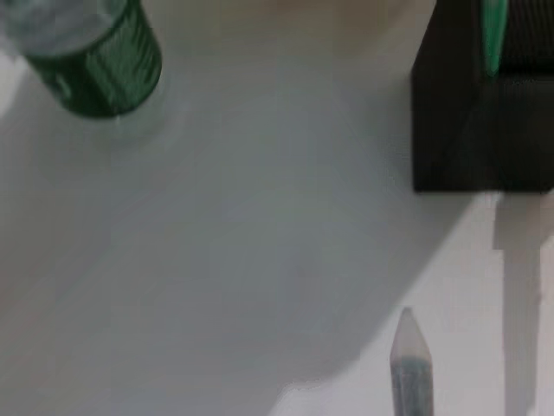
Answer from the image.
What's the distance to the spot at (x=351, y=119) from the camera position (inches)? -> 11.6
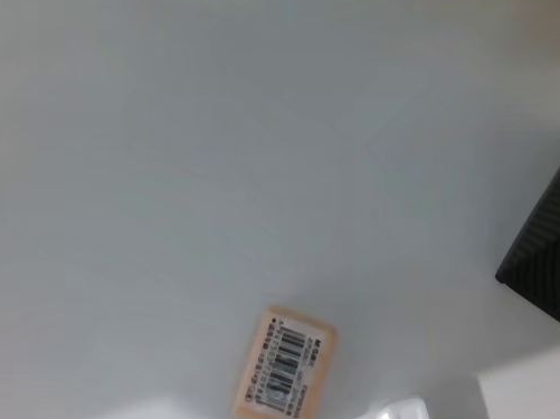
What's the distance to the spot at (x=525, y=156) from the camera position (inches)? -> 9.5
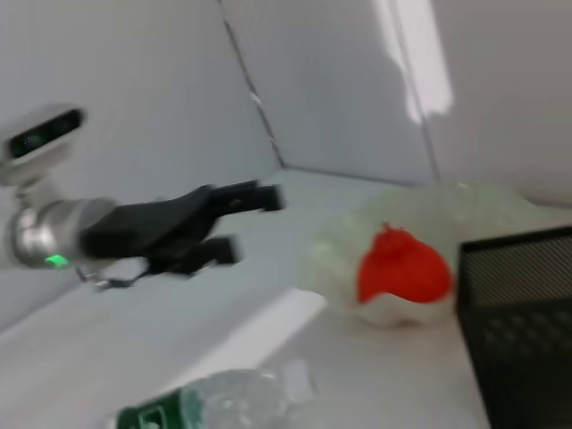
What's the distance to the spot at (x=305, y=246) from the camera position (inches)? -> 27.6
